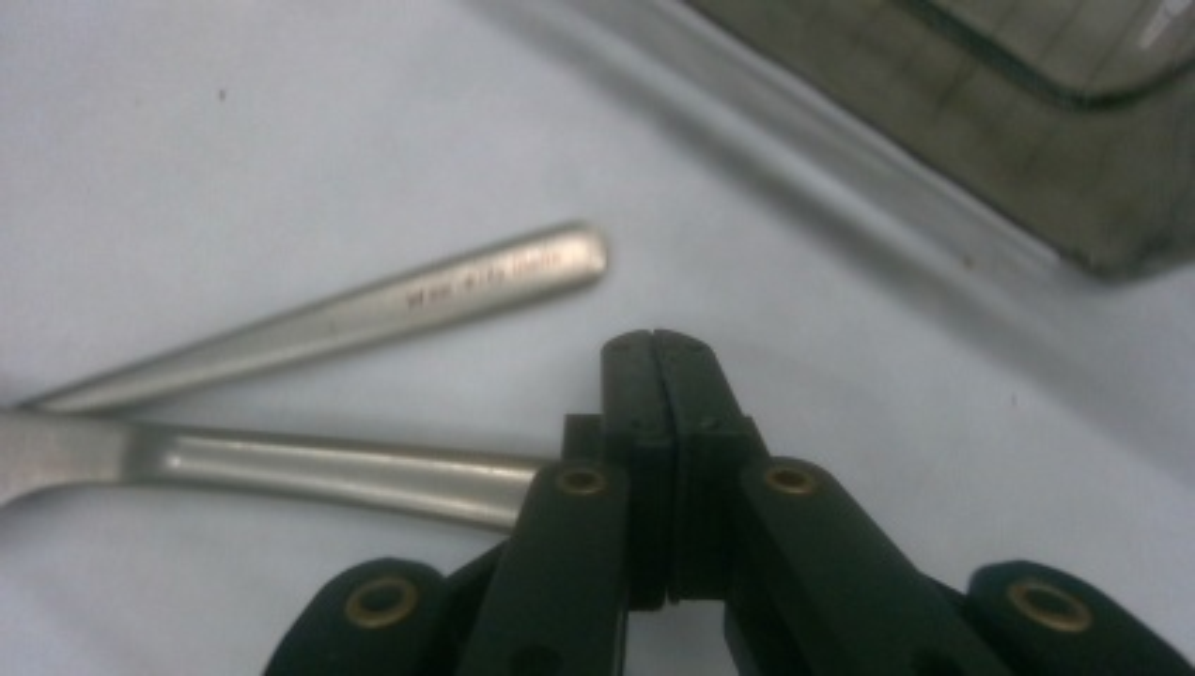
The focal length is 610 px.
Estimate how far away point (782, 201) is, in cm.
12.1
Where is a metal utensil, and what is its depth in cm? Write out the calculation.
Location: (519, 271)
Edges: (307, 307), (321, 356)
Apparent span = sqrt((321 - 307)^2 + (356 - 307)^2) = 51 px
Real span: about 1.0 cm
Distance from the camera = focal length * real span / apparent span = 610 * 1.0 / 51 = 12.0 cm
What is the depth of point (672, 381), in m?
0.085
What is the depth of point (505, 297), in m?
0.118
